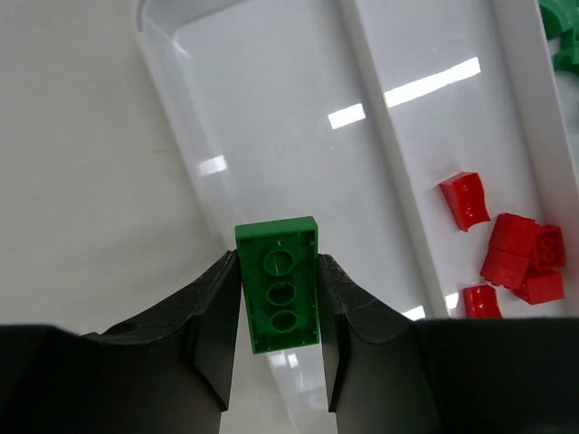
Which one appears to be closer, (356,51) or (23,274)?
(356,51)

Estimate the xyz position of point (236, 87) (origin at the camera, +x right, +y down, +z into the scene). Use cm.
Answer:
(-3.3, -7.9, 20.7)

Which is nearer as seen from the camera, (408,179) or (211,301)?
(211,301)

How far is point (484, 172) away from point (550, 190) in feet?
0.122

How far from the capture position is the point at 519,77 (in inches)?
7.80

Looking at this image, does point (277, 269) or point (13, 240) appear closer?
point (277, 269)

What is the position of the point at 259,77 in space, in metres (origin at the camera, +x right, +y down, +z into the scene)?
(-0.019, -0.084, 0.205)

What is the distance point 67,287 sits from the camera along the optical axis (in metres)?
0.232

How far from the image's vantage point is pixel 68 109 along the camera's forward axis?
0.708ft

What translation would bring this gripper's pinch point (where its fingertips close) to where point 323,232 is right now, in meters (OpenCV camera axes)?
(0.025, -0.010, 0.069)

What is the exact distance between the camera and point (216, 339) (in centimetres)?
10.0

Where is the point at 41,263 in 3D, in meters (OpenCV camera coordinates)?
(-0.165, 0.027, 0.230)

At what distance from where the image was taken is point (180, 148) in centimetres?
21.3

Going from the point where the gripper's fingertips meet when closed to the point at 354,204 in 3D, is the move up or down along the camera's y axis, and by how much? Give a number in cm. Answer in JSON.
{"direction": "up", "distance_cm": 2.7}

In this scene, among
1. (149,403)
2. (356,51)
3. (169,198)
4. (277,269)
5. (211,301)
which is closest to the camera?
(149,403)

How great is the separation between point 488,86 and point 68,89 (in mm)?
250

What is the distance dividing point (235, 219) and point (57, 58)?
145 mm

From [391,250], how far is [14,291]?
24.7cm

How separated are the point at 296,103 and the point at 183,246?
113mm

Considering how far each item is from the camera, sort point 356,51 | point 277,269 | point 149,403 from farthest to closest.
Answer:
point 356,51, point 277,269, point 149,403

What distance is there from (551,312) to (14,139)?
1.158ft

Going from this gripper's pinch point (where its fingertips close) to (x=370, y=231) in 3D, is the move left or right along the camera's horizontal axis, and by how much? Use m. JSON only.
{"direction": "right", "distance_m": 0.054}

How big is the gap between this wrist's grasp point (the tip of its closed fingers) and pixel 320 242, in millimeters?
74

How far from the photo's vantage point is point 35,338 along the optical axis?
0.036 m

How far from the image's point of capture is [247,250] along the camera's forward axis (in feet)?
0.441

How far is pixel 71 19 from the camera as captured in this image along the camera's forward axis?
20.8 cm

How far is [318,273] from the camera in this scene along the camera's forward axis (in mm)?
130
